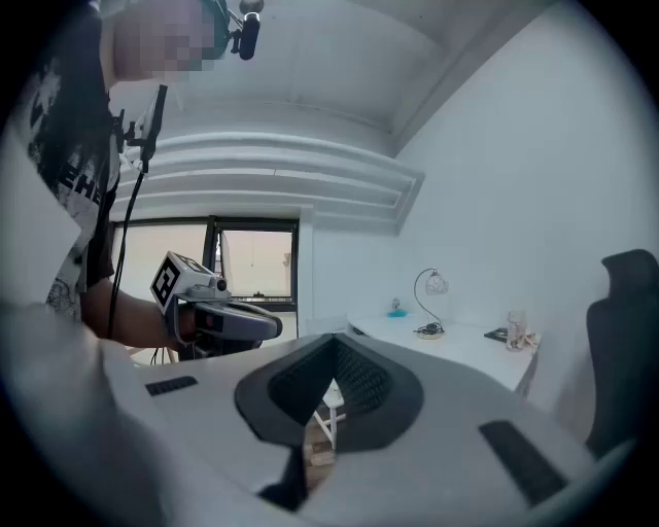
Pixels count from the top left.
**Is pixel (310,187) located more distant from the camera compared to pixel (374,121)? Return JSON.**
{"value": false}

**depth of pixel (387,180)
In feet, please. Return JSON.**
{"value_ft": 4.3}

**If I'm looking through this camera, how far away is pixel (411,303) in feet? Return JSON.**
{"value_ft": 4.4}

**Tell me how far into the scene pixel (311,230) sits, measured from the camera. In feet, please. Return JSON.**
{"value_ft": 4.3}

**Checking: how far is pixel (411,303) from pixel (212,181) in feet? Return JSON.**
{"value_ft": 7.1}

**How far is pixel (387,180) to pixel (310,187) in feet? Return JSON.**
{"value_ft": 2.4}

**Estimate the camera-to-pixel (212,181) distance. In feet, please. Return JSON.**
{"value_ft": 3.7}

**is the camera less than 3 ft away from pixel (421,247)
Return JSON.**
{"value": false}

